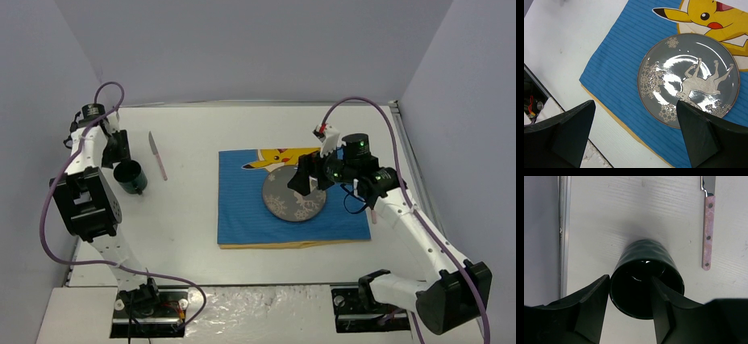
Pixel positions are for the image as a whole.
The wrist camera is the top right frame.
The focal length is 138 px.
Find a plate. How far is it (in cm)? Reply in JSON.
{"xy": [664, 59], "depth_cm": 33.0}
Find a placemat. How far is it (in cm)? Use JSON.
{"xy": [619, 63], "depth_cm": 38.4}
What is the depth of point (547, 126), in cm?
7.7
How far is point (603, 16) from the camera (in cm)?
42.1
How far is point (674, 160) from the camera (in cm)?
30.3
